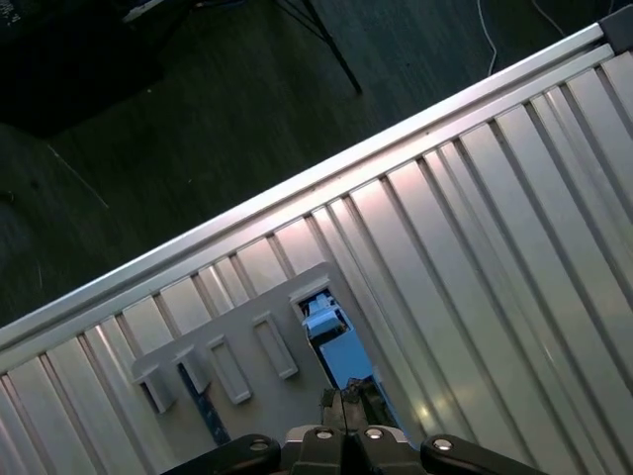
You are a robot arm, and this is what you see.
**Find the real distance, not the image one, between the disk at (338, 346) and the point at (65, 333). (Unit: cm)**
28.7

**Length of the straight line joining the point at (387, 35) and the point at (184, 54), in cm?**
63.1

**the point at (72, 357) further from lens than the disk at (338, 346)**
yes

